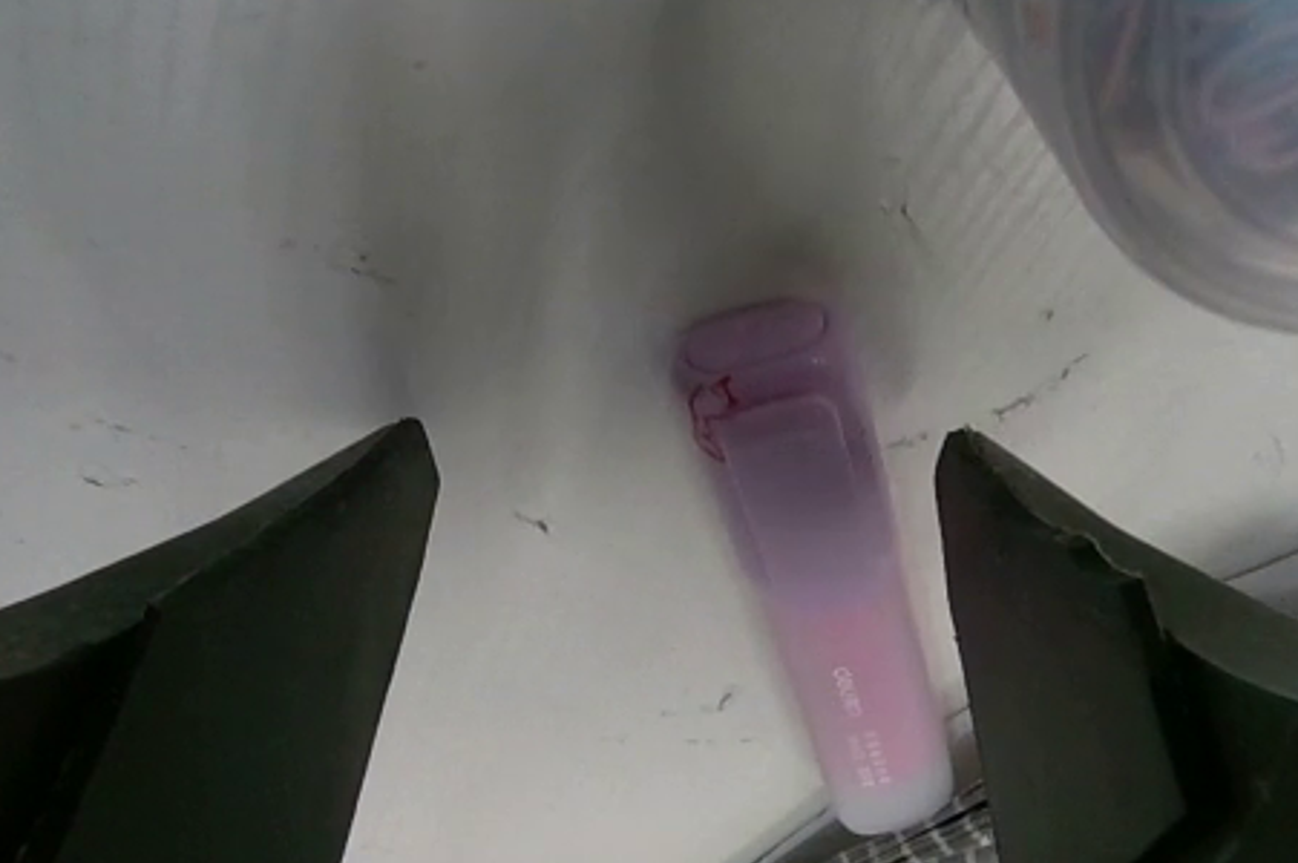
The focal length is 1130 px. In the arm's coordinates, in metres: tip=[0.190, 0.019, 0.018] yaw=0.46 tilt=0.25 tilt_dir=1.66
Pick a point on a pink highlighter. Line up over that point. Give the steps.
Pink highlighter: pixel (821, 591)
Going straight down, the gripper lands at: (680, 426)
Gap right in the picture ≈ 0.019 m
Gap up in the picture ≈ -0.025 m
Picture right, in the arm's axes = (cos(yaw), sin(yaw)) = (cos(0.46), sin(0.46)) = (0.896, 0.444)
Picture up, in the arm's axes = (-sin(yaw), cos(yaw)) = (-0.444, 0.896)
Move = gap right × picture right + gap up × picture up = 0.019 × (0.896, 0.444) + (-0.025) × (-0.444, 0.896) = (0.028, -0.014) m
Goal = tip + move = (0.190, 0.019) + (0.028, -0.014) = (0.218, 0.005) m
Length of the move = √(0.028² + (-0.014)²) = 0.031 m
Lined up before moving (within 0.02 m)? 0.031 ≥ 0.02, so no
